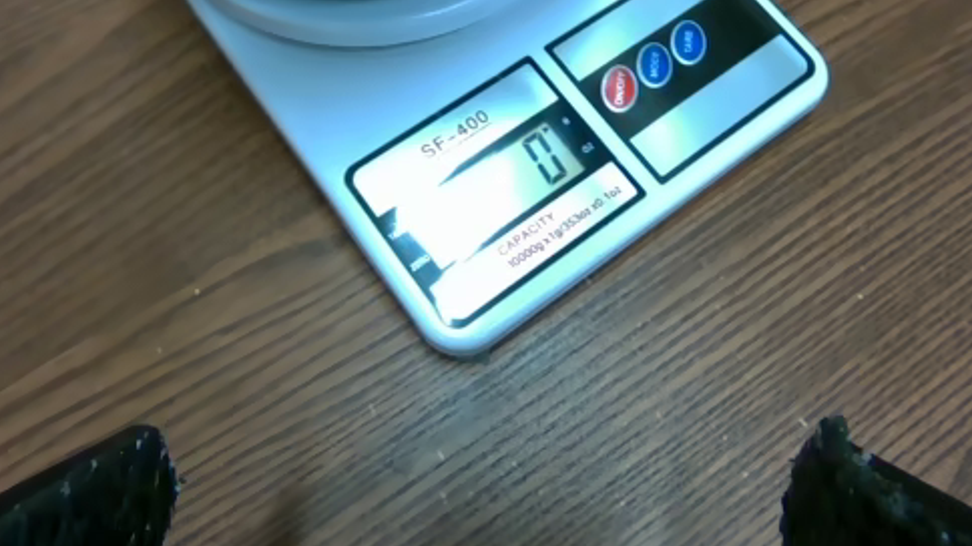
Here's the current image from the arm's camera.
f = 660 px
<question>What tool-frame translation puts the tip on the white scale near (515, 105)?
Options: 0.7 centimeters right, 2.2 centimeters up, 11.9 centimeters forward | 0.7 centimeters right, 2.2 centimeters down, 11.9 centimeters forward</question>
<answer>0.7 centimeters right, 2.2 centimeters up, 11.9 centimeters forward</answer>
